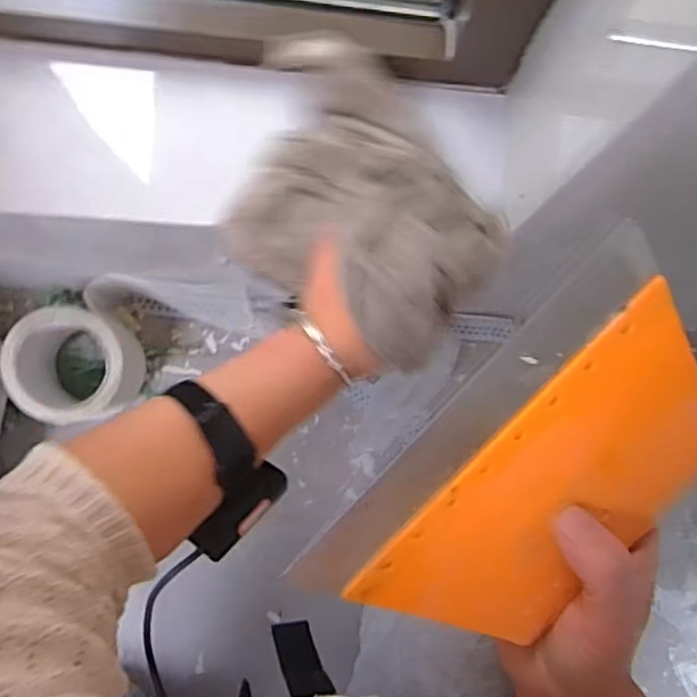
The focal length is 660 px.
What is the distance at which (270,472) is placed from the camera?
1.411 ft

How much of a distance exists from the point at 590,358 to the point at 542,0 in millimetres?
271

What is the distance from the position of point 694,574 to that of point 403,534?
68.8 centimetres

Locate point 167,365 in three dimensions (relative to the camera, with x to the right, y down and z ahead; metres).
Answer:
(-0.200, 0.020, 0.763)

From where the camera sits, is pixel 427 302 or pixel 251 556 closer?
pixel 427 302

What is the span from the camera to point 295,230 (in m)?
0.473

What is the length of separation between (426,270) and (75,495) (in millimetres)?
238

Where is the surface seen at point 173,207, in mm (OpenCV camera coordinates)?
(-122, -98, 488)

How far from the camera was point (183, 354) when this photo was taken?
2.509ft

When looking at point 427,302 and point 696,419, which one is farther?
point 427,302

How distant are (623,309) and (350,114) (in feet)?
0.969

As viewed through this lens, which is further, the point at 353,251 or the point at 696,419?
the point at 353,251

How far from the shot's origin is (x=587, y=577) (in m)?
0.251

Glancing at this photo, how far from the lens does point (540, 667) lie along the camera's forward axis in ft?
0.950

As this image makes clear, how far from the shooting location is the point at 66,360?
748 mm

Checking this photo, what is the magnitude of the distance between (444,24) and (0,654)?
452 mm

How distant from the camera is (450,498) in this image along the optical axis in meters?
0.245

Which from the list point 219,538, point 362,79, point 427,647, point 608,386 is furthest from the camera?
point 362,79

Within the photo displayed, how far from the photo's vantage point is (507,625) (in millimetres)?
278

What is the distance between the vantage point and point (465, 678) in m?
0.351

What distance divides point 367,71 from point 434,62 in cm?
5.5

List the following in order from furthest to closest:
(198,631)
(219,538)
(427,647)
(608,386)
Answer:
(198,631), (219,538), (427,647), (608,386)

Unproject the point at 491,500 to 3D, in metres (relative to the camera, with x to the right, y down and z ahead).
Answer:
(0.055, 0.059, 0.250)
